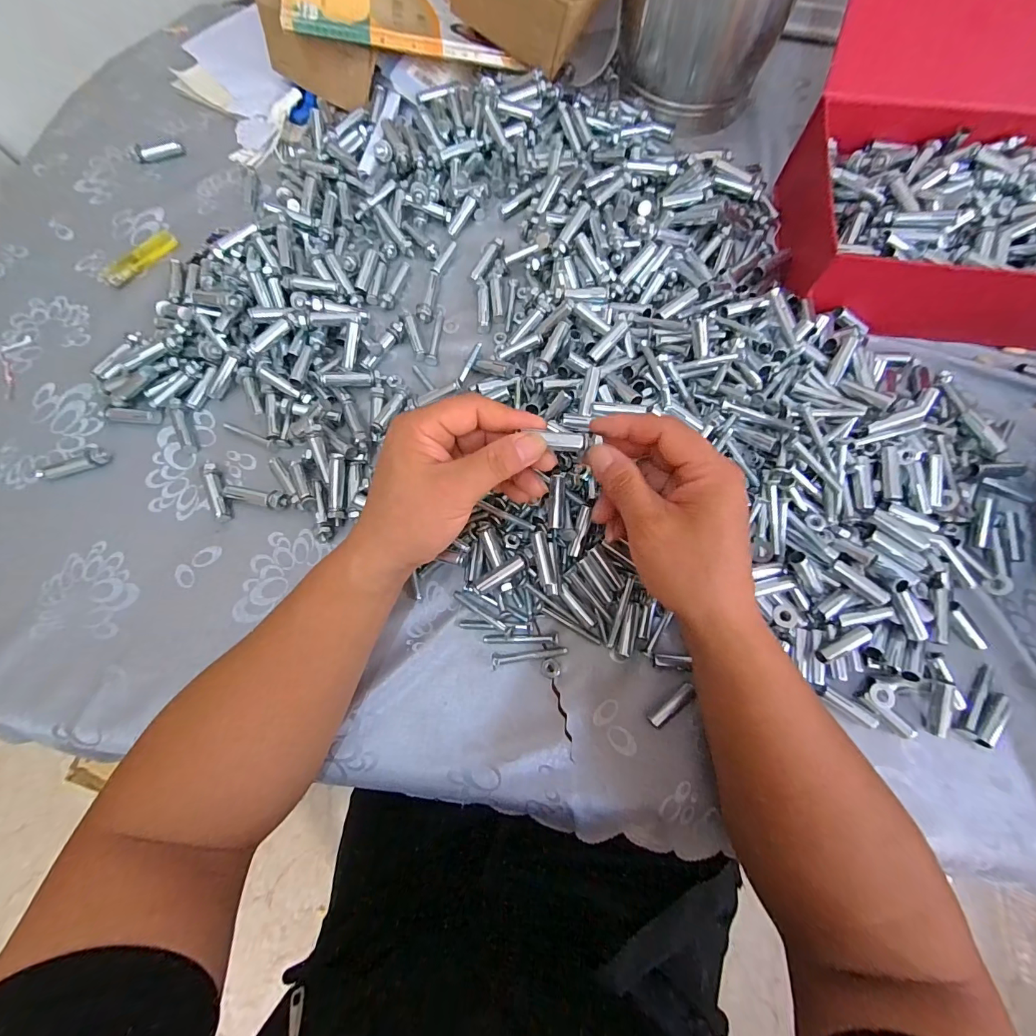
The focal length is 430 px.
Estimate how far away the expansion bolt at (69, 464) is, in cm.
36.7
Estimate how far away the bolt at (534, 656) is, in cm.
32.1
